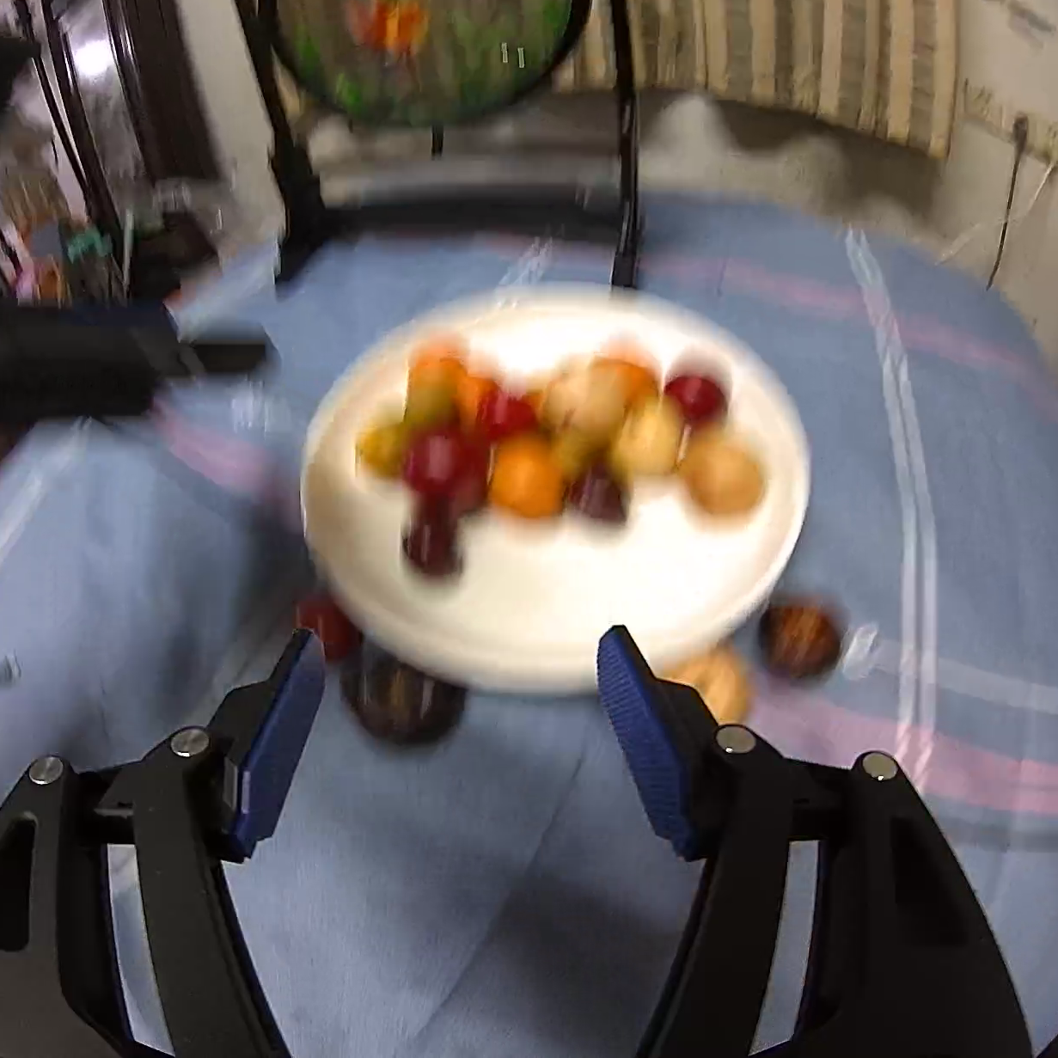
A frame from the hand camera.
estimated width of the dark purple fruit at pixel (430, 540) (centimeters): 2.4
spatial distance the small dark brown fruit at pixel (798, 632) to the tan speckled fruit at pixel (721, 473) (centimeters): 7.9
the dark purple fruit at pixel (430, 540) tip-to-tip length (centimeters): 3.5
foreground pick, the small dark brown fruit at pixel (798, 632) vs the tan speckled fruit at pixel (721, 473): small dark brown fruit
